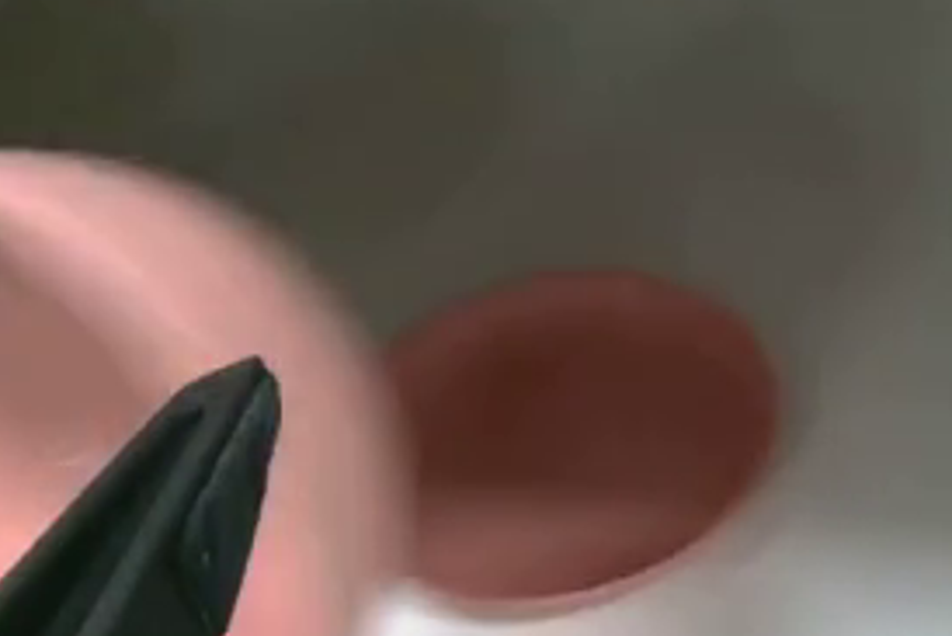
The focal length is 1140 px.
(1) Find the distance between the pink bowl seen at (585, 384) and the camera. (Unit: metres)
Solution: Roughly 0.429 metres.
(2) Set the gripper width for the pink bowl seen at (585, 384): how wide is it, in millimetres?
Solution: Roughly 131 millimetres.
